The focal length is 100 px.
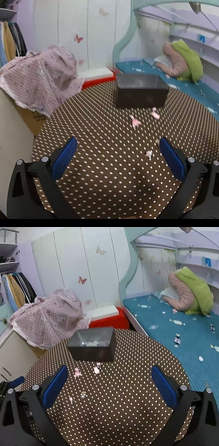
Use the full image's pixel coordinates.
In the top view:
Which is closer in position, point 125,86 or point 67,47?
point 125,86

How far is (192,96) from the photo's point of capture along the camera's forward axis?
2.643ft

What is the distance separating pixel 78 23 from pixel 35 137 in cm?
150.9

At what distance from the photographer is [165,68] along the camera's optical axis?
1.19m

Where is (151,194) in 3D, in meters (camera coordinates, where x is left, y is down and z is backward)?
(-0.066, 0.143, -0.118)

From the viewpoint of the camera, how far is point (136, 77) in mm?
286

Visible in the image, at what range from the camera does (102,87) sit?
37.7 centimetres

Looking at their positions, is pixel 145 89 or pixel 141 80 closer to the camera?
pixel 145 89

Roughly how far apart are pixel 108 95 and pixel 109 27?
1.34m

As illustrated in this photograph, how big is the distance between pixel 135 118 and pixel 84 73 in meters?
1.29

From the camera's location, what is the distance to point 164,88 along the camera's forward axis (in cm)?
24.0

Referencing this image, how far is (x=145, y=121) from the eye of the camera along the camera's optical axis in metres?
0.24

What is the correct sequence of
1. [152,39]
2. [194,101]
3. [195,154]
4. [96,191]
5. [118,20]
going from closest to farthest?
1. [96,191]
2. [195,154]
3. [194,101]
4. [118,20]
5. [152,39]

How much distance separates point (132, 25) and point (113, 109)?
155.2cm

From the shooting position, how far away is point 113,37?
1.23m

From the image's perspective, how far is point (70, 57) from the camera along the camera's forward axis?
3.278 ft

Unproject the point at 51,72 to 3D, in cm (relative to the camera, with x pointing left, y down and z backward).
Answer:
(47.0, -28.7, -69.3)
